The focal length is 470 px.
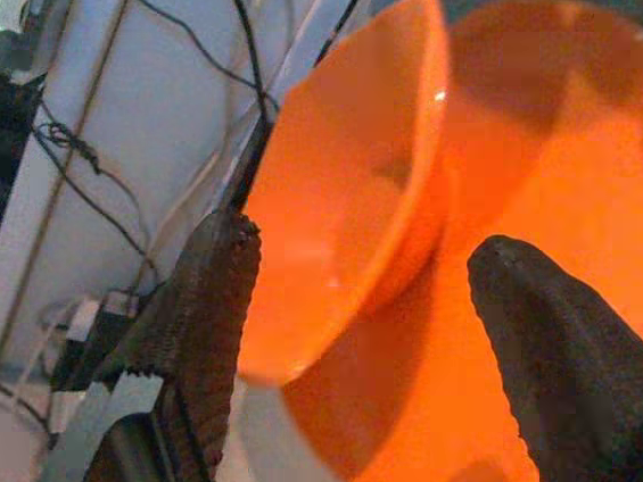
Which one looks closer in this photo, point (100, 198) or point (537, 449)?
point (537, 449)

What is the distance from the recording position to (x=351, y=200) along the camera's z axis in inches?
11.62

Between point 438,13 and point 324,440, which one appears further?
point 324,440

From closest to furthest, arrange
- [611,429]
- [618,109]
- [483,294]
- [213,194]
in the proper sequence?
[611,429] → [483,294] → [618,109] → [213,194]

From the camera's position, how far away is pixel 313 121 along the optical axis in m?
0.30

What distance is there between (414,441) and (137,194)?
1.499 ft

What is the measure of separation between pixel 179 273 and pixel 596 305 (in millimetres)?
69

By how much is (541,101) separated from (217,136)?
39.9cm

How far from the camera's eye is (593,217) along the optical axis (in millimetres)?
155

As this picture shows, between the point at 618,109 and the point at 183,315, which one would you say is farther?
the point at 618,109

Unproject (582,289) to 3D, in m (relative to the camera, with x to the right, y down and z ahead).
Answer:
(0.043, 0.008, 0.075)

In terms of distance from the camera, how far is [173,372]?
6.3 centimetres

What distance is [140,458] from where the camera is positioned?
0.202 ft

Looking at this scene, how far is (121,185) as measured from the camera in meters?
0.53

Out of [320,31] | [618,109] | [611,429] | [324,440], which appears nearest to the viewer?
[611,429]

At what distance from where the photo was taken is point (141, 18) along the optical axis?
0.44 metres

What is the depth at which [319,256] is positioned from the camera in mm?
294

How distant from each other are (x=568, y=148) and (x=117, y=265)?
0.55 metres

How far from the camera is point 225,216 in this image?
0.10 metres

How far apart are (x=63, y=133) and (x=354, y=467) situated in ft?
1.38

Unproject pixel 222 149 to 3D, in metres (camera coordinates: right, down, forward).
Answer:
(-0.115, -0.106, 0.529)

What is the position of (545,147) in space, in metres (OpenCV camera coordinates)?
(0.090, -0.038, 0.181)

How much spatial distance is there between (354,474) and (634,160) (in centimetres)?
16.6
